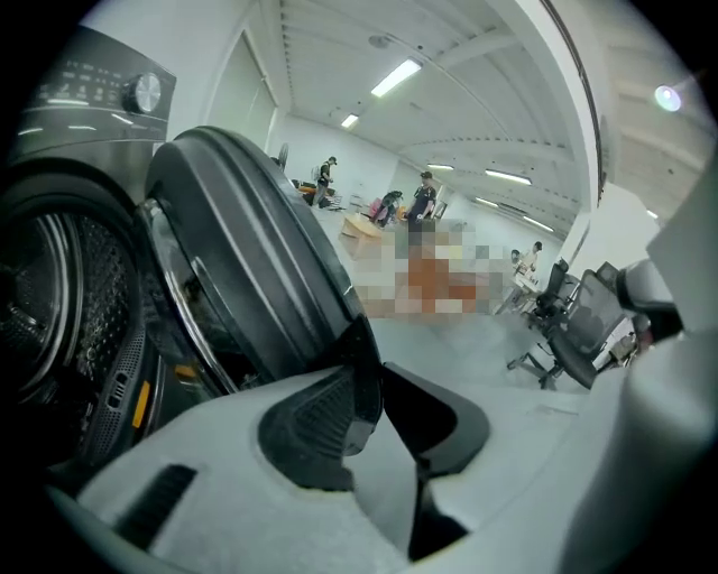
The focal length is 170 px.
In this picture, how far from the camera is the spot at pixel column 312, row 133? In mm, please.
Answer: Maybe 4059 mm.
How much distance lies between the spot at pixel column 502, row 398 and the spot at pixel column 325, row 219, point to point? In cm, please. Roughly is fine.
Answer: Roughly 441 cm.
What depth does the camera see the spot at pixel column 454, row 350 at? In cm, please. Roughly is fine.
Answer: About 104 cm from the camera.
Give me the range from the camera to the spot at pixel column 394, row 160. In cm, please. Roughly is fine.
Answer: I'd say 522 cm.
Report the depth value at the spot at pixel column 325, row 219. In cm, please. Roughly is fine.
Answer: Close to 402 cm.
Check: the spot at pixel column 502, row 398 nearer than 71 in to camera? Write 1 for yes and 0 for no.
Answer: 1
